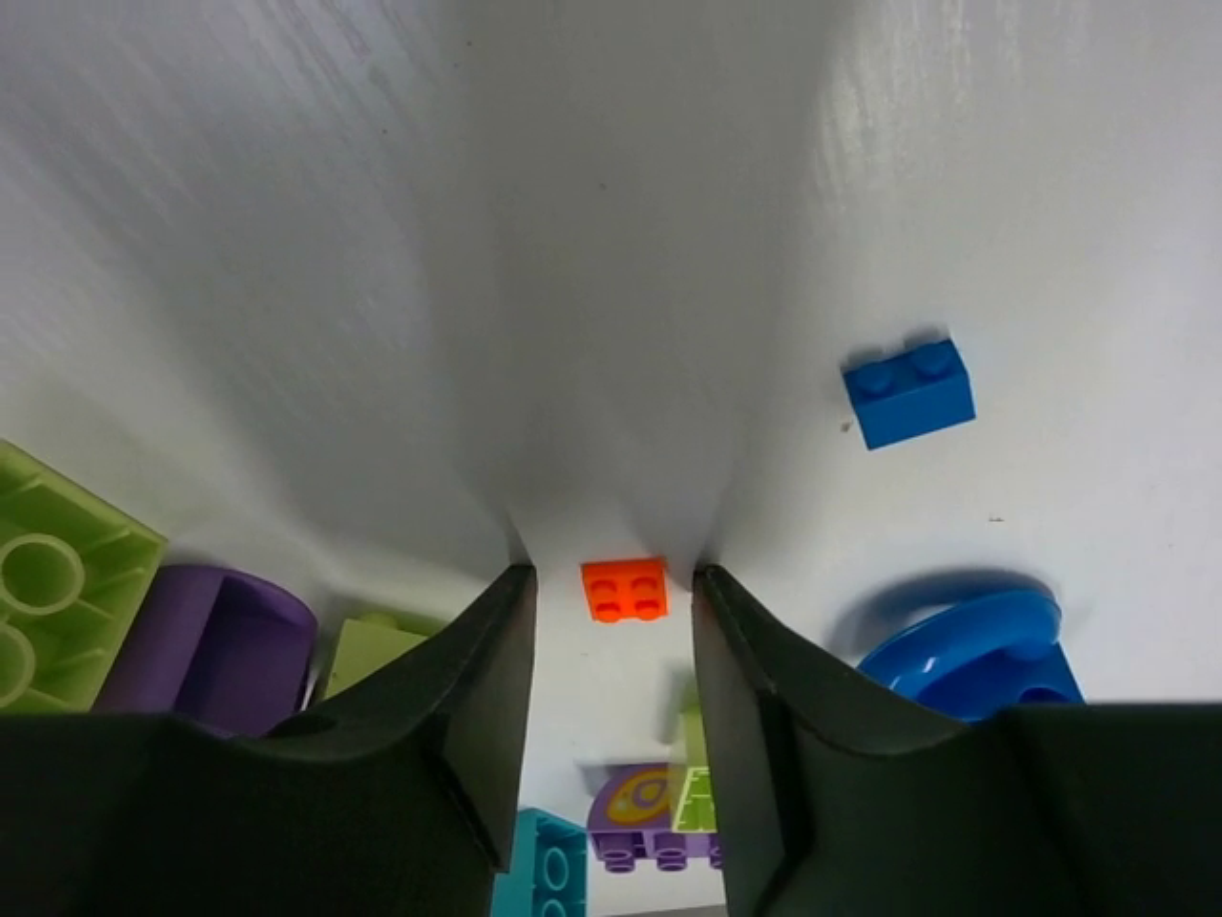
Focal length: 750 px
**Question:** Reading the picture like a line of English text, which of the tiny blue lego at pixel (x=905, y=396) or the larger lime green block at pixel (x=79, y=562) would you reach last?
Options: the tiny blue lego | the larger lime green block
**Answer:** the tiny blue lego

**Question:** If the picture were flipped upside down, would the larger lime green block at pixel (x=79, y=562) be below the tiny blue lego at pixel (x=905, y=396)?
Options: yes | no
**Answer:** no

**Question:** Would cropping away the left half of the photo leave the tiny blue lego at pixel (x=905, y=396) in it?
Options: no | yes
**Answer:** yes

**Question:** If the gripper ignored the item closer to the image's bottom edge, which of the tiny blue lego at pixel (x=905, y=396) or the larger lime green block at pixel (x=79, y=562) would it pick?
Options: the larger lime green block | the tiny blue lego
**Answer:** the tiny blue lego

